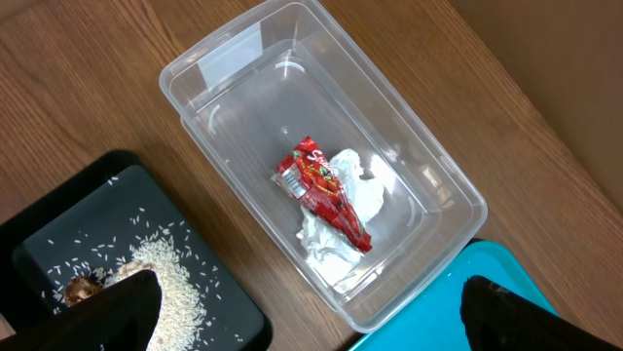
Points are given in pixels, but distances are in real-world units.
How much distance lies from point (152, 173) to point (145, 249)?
3.50 inches

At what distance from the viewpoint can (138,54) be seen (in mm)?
400

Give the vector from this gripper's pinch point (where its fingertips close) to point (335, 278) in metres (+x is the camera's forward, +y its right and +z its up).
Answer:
(0.292, 0.029, -0.091)

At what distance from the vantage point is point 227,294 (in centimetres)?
36.6

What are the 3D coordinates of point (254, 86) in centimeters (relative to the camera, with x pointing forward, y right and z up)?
(41.0, -7.5, 11.6)

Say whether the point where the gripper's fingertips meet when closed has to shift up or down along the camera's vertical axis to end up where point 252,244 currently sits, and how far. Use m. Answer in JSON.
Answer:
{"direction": "down", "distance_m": 0.049}

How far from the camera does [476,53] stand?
478 millimetres

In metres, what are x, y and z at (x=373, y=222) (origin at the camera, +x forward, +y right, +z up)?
(0.406, 0.078, -0.060)

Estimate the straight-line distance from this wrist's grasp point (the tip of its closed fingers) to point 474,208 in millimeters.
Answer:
290

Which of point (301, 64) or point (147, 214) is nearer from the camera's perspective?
point (147, 214)

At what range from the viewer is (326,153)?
413 millimetres

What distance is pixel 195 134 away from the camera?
29.7cm

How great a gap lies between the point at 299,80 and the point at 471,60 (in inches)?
10.52

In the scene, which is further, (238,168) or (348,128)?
(348,128)

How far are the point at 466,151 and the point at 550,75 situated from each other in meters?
0.148

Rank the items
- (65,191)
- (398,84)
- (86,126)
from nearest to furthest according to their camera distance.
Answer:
(65,191) → (86,126) → (398,84)

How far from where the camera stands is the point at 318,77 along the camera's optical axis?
42.6 centimetres

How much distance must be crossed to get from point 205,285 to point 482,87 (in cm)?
46.9

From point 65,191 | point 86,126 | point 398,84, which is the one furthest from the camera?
point 398,84

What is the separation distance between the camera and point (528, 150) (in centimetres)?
46.3

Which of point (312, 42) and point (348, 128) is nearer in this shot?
point (312, 42)

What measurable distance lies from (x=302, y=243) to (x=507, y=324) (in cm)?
30.7

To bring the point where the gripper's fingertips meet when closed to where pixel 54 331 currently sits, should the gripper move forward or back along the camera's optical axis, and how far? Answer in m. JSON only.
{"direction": "back", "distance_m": 0.036}

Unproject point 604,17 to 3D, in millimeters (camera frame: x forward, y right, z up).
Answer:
(344, 319, 174)

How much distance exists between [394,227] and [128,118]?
360mm

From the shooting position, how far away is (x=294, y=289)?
38.2 centimetres

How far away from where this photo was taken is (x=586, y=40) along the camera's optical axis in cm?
36.9
